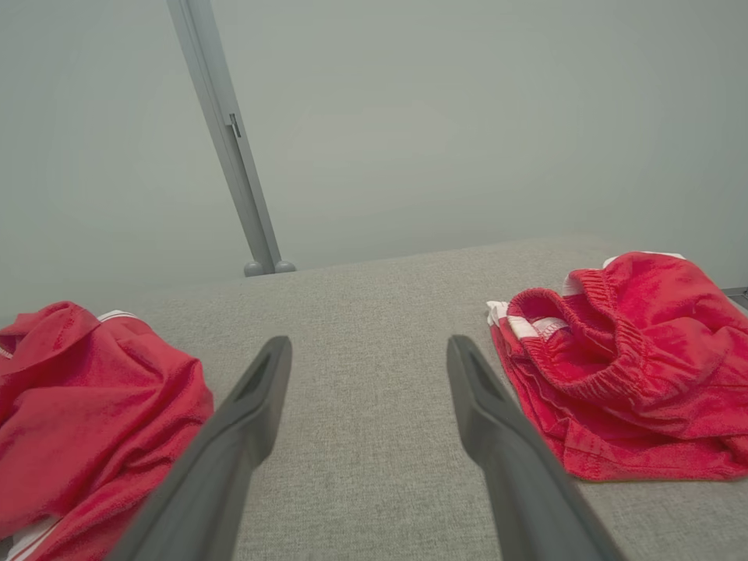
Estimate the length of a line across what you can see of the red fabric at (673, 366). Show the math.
Real span: about 14.6 cm
Edge pixels: (630, 253), (717, 479)
Span in the image = sqrt((717 - 630)^2 + (479 - 253)^2) = 242 px
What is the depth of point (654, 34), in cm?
54.2
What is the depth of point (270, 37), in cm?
54.5
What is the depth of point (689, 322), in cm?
20.6
